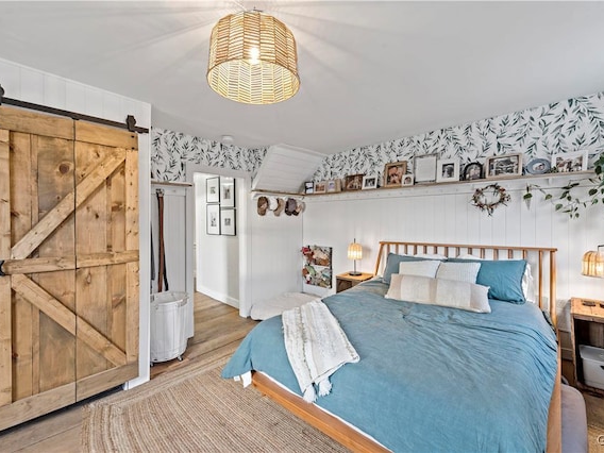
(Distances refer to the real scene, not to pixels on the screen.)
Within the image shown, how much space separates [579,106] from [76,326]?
464cm

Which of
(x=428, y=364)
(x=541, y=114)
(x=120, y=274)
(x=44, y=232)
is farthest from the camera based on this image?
(x=541, y=114)

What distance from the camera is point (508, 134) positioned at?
302cm

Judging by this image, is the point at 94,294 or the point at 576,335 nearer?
the point at 94,294

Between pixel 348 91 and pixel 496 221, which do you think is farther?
pixel 496 221

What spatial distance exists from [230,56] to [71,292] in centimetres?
204

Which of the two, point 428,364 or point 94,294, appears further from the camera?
point 94,294

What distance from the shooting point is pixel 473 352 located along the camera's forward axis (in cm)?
164

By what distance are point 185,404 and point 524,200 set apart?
3.65 meters

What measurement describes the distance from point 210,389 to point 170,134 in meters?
2.76

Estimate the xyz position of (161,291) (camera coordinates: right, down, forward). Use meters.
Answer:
(-1.65, 0.76, 3.27)

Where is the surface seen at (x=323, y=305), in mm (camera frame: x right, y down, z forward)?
(177, 657, 2365)

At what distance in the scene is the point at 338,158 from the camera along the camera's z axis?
177 inches

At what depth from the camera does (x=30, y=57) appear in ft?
6.07

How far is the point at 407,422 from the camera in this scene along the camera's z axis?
1305 mm

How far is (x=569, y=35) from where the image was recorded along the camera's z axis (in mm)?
1746

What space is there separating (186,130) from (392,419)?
132 inches

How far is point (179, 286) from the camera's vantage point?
352cm

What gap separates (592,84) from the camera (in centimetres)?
241

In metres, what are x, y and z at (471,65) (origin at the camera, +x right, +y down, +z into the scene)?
(1.20, -1.14, 2.05)

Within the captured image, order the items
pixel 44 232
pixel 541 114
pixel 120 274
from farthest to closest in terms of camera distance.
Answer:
pixel 541 114 > pixel 120 274 > pixel 44 232

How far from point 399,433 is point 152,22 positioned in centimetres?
246

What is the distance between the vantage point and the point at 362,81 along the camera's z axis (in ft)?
7.40
